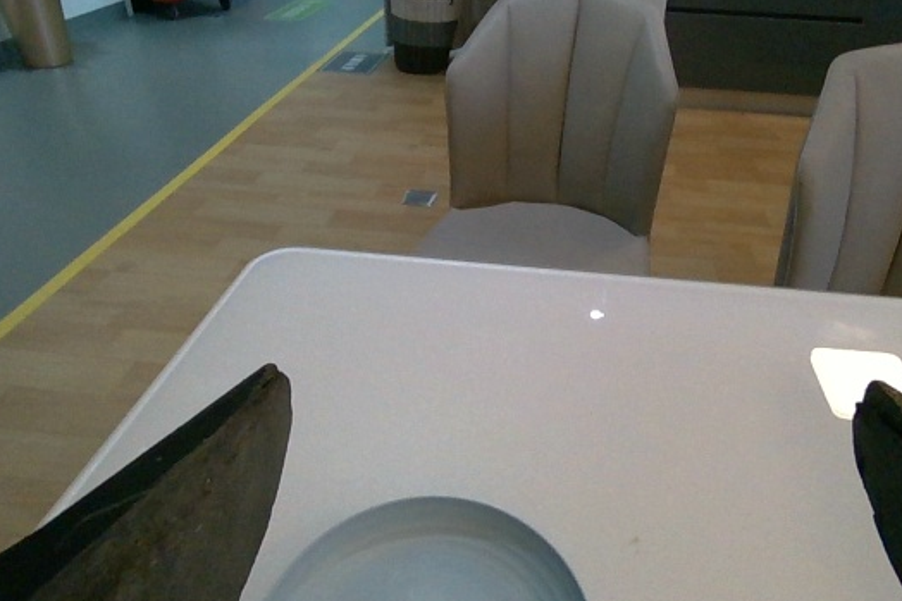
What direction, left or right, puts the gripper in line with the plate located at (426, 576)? The plate located at (426, 576)? left.
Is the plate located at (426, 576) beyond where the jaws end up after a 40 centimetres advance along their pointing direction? no
